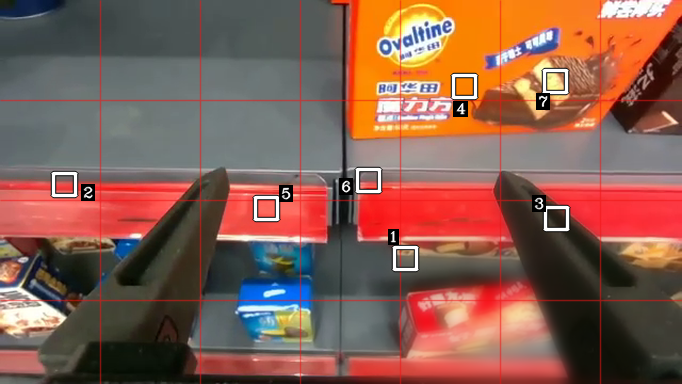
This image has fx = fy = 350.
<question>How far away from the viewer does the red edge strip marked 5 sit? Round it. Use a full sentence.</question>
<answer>In this image, the depth of the red edge strip marked 5 is roughly 23 cm.</answer>
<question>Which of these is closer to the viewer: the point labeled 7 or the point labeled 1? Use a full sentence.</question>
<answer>Between the point labeled 7 and the point labeled 1, the one closer to the camera is the point labeled 7.</answer>
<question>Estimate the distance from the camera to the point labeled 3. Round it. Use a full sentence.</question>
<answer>Seen from the camera, the point labeled 3 lies at a depth of 10 cm.</answer>
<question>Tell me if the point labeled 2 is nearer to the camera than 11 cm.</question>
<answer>no</answer>
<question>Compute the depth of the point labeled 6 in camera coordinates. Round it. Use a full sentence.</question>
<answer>The camera's distance to the point labeled 6 comes out to 22 cm.</answer>
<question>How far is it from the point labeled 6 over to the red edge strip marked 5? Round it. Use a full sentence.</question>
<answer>The distance of the point labeled 6 from the red edge strip marked 5 is about 7 cm.</answer>
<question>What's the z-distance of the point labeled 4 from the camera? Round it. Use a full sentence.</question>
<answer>The point labeled 4 is at a depth of 21 cm.</answer>
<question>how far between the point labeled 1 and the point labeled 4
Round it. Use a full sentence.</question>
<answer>Going straight from the point labeled 1 to the point labeled 4 covers 47 cm.</answer>
